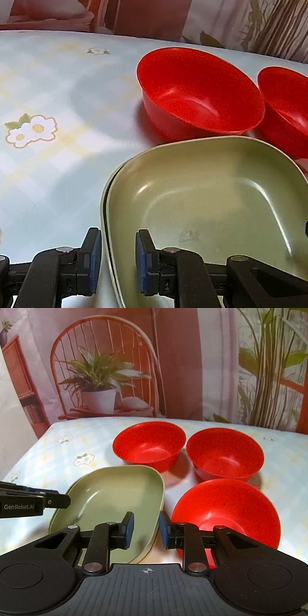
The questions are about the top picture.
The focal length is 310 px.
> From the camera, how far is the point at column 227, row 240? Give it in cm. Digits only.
19.9
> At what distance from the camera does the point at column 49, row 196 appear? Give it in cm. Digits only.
21.3
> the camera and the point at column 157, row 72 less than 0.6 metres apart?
yes
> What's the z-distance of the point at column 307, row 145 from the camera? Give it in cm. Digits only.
26.3
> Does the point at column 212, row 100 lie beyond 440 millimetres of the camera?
no
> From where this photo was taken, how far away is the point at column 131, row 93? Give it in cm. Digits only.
30.9
